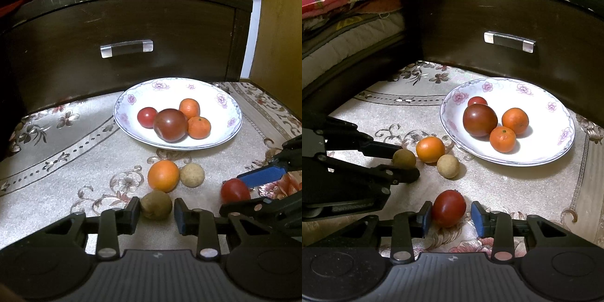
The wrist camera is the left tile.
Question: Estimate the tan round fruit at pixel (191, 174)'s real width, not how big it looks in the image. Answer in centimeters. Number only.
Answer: 2.6

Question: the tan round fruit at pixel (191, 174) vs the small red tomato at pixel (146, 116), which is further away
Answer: small red tomato

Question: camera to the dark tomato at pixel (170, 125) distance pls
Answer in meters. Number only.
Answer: 0.196

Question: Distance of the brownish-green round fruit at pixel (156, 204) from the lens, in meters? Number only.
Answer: 0.146

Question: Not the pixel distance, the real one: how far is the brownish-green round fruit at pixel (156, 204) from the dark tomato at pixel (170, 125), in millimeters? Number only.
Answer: 95

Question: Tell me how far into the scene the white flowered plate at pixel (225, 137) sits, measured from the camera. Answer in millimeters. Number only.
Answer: 194

